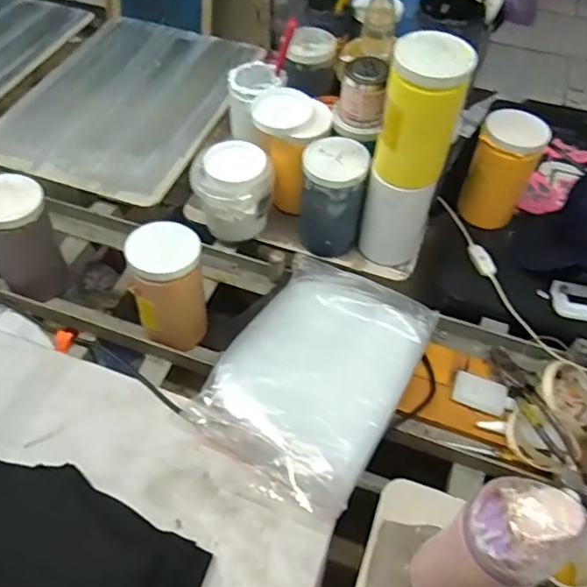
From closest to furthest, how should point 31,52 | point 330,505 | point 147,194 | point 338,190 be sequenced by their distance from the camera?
point 330,505, point 338,190, point 147,194, point 31,52

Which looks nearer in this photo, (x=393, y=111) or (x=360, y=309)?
(x=393, y=111)

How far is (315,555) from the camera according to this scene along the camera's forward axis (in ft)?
2.102

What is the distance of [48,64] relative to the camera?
1235 mm

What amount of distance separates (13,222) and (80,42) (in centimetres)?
73.4

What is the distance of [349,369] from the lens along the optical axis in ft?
2.416

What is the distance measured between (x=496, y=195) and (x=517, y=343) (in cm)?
23.3

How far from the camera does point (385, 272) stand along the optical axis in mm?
907

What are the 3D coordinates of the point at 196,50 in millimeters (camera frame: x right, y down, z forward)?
(-220, -552, 1265)

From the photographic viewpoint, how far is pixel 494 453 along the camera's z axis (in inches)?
28.78

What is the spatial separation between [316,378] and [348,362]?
50mm

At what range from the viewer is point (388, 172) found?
0.764 meters

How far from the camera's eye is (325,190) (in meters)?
0.801

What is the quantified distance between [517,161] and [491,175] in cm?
4.4

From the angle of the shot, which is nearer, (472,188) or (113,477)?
(113,477)

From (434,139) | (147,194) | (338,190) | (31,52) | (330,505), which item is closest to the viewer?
(330,505)

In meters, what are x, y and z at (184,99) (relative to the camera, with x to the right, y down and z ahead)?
(-0.228, -0.406, 1.163)

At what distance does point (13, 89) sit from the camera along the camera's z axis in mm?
1184

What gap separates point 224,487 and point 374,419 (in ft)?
0.670

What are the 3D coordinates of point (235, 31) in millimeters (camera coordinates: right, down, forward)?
(-252, -1133, 2408)

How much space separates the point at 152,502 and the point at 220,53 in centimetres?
97.7

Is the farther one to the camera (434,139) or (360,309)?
(360,309)

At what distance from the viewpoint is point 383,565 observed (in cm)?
64.5
